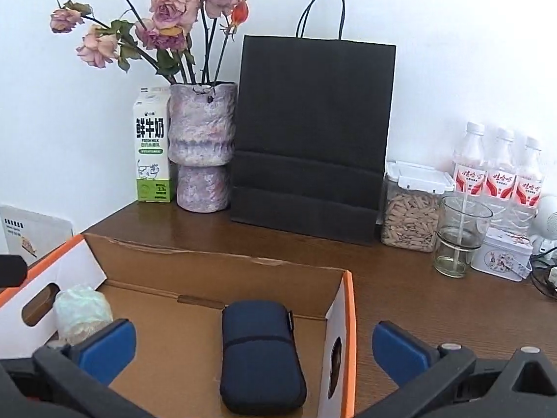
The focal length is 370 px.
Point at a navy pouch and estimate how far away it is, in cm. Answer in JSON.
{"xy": [261, 361], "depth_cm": 30.8}
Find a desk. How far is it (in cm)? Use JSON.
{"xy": [451, 324], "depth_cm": 40.2}
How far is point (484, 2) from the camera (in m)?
0.452
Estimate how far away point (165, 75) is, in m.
0.597
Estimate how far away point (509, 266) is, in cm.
48.9
